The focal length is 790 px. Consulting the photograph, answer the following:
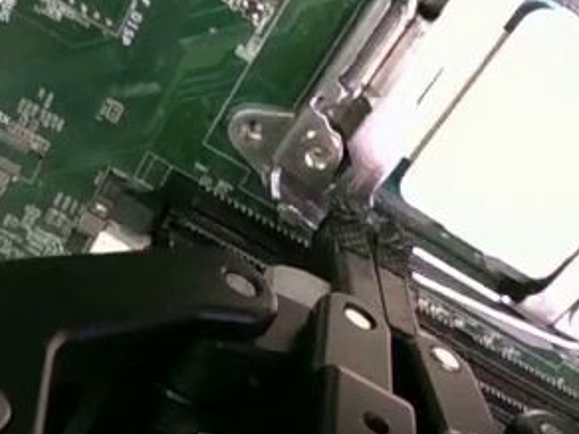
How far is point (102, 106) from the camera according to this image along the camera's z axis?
15.8 cm

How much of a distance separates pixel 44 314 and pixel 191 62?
7.7 cm

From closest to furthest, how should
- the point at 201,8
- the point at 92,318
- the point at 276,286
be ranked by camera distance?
the point at 92,318
the point at 276,286
the point at 201,8

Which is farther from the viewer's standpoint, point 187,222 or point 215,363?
point 187,222

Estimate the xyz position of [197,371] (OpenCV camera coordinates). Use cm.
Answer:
(-1.2, 2.1, 10.4)

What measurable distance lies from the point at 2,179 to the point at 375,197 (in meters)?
0.077

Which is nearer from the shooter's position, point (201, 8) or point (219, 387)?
point (219, 387)

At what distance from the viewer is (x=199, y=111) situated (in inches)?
6.18

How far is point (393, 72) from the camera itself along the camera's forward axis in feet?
0.475

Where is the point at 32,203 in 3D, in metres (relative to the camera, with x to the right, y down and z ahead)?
(-0.054, -0.003, 0.169)

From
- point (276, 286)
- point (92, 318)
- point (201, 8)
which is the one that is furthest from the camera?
point (201, 8)

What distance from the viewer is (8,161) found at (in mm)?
164

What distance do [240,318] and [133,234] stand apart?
52 mm

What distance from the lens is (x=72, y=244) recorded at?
0.564 feet

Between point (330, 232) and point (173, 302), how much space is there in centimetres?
5.5

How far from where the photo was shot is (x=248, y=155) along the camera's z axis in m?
0.159

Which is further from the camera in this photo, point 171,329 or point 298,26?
point 298,26

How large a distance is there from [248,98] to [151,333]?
0.070 metres

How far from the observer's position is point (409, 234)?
16.2 cm

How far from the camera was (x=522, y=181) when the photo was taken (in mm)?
151

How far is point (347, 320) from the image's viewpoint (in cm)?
11.5

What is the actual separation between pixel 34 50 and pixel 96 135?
19 mm

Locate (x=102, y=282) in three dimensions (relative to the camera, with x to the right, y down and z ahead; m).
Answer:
(-0.023, 0.008, 0.098)
